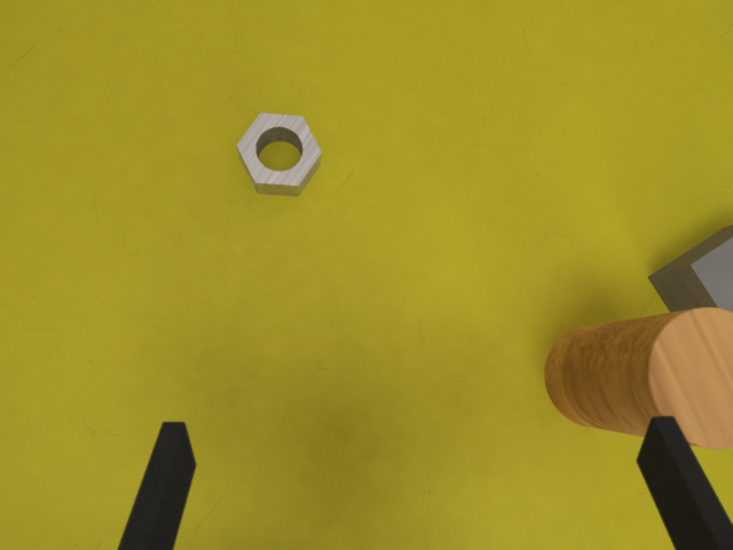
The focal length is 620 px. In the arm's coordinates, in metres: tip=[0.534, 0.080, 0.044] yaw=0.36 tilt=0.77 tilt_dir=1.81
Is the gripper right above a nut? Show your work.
Nut: at (275, 133)
Going straight down, the gripper lands at: (361, 410)
Gap right in the picture ~ -0.039 m
Gap up in the picture ~ 0.123 m
Picture right, in the arm's axes = (cos(yaw), sin(yaw)) = (cos(0.36), sin(0.36)) = (0.936, 0.352)
Picture up, in the arm's axes = (-sin(yaw), cos(yaw)) = (-0.352, 0.936)
Move = gap right * picture right + gap up * picture up = -0.039 * (0.936, 0.352) + 0.123 * (-0.352, 0.936) = (-0.080, 0.101) m
Goal = tip + move = (0.534, 0.080) + (-0.080, 0.101) = (0.454, 0.181) m
Length of the move = sqrt((-0.080)**2 + 0.101**2) = 0.129 m
Lined up (within 0.02 m)? 0.129 >= 0.02, so no
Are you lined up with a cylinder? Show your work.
Cylinder: at (648, 375)
Going straight down, the gripper lands at: (361, 410)
Gap right in the picture ~ 0.084 m
Gap up in the picture ~ 0.014 m
Picture right, in the arm's axes = (cos(yaw), sin(yaw)) = (cos(0.36), sin(0.36)) = (0.936, 0.352)
Picture up, in the arm's axes = (-sin(yaw), cos(yaw)) = (-0.352, 0.936)
Move = gap right * picture right + gap up * picture up = 0.084 * (0.936, 0.352) + 0.014 * (-0.352, 0.936) = (0.074, 0.043) m
Goal = tip + move = (0.534, 0.080) + (0.074, 0.043) = (0.608, 0.123) m
Length of the move = sqrt(0.074**2 + 0.043**2) = 0.086 m
Lined up (within 0.02 m)? 0.086 >= 0.02, so no
